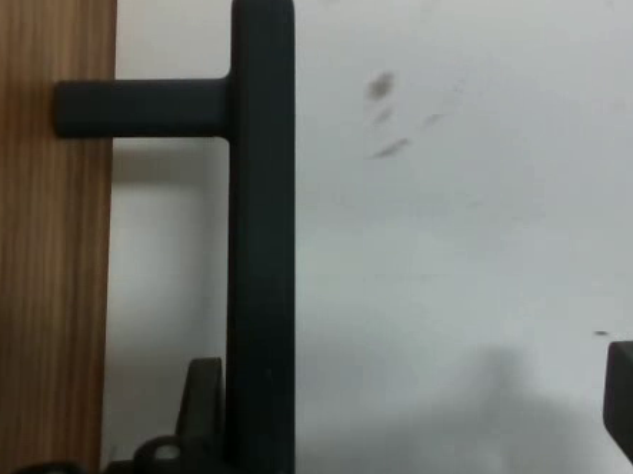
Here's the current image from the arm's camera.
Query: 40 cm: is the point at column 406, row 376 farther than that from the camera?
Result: No
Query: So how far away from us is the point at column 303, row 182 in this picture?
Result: 24.5 cm
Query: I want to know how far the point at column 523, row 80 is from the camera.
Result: 25.1 cm
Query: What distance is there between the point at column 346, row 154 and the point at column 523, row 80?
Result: 5.4 cm
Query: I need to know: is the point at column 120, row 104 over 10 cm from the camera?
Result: Yes
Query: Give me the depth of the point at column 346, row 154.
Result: 24.7 cm
